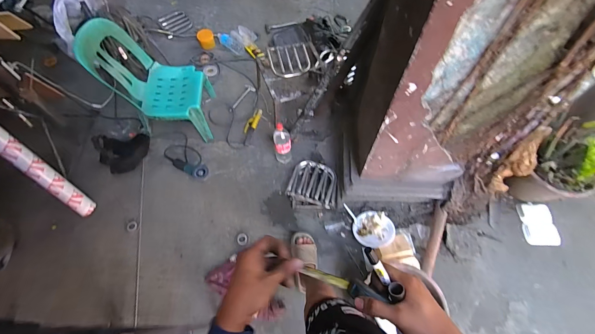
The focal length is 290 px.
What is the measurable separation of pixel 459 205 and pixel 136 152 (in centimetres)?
188.2

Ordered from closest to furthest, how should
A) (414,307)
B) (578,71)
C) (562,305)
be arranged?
1. (414,307)
2. (578,71)
3. (562,305)

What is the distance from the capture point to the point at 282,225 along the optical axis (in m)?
1.628

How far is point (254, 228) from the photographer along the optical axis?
163.0cm

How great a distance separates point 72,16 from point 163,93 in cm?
83.0

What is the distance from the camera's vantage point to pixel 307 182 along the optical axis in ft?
5.558

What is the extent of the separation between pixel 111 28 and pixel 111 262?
4.082ft

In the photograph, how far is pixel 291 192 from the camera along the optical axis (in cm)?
167.3

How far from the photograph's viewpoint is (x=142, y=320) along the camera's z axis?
4.640 feet

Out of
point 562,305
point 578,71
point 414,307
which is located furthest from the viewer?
point 562,305

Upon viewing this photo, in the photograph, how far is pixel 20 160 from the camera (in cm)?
132.0

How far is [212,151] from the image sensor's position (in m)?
1.844

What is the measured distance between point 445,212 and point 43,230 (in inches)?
85.96

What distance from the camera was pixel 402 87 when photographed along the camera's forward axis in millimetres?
926

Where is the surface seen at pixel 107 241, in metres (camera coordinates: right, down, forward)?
(-1.038, 0.408, 1.585)

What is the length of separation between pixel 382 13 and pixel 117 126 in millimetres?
1658

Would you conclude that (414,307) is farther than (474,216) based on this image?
No

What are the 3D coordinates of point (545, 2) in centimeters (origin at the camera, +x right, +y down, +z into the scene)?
(56.4, -37.6, 65.9)

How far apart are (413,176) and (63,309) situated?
6.187 ft

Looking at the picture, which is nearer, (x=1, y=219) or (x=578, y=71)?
(x=578, y=71)

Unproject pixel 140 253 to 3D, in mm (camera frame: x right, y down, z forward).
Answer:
(-841, 462, 1550)

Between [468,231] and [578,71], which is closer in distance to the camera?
[578,71]

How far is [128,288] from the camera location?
146.9cm
